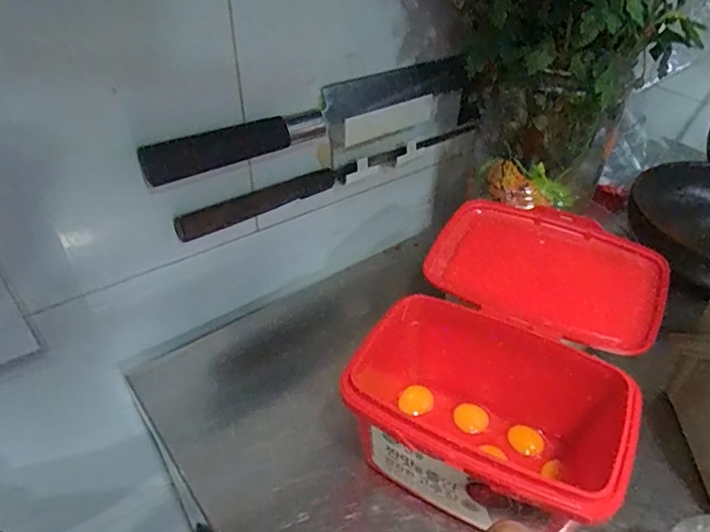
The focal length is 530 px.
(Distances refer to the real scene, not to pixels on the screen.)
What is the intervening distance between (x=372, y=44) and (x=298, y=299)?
9.79 inches

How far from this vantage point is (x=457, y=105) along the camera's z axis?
0.521 m

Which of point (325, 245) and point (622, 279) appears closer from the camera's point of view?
point (622, 279)

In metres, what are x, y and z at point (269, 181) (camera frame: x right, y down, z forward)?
(-0.069, -0.069, 0.437)

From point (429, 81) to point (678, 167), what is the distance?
310mm

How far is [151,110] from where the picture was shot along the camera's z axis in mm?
392

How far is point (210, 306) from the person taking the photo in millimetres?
484

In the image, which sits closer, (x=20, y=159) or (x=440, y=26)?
(x=20, y=159)

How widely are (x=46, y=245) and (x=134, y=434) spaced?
22.5cm

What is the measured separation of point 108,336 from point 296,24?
0.286 metres

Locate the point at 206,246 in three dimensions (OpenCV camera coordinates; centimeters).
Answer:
(-12.1, -1.6, 43.8)

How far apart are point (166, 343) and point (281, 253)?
5.12 inches

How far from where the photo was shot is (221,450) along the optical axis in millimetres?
588

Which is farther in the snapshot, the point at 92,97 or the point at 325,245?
the point at 325,245

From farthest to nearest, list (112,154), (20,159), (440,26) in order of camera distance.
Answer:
(440,26)
(112,154)
(20,159)

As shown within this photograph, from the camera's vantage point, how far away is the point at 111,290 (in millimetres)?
419

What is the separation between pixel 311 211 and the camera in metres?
0.487

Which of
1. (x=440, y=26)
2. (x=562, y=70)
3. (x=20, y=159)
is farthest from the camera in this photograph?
(x=440, y=26)

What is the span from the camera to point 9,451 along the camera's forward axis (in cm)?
44.9

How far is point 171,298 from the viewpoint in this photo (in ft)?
1.501

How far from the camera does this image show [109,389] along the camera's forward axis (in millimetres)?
471

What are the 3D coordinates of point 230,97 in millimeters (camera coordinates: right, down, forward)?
(-93, -126, 403)

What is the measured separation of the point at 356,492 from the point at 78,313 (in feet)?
0.820
